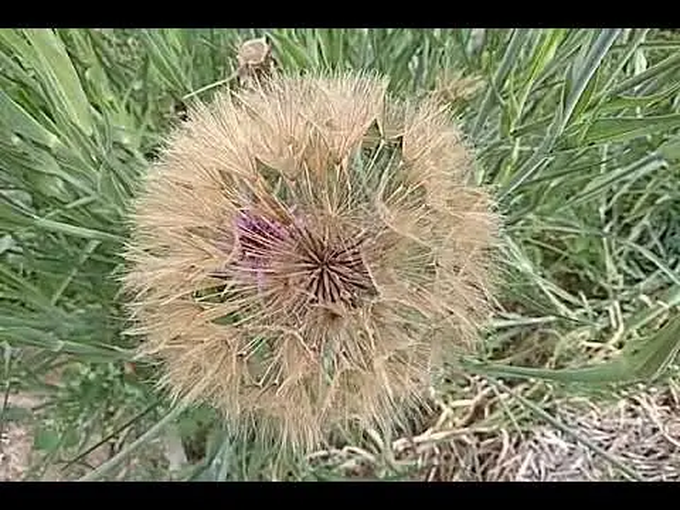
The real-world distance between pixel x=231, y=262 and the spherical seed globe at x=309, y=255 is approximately 20 mm.
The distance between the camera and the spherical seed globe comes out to 402 mm.
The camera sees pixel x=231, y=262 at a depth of 406 mm.
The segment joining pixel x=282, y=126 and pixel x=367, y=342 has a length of 58 mm.
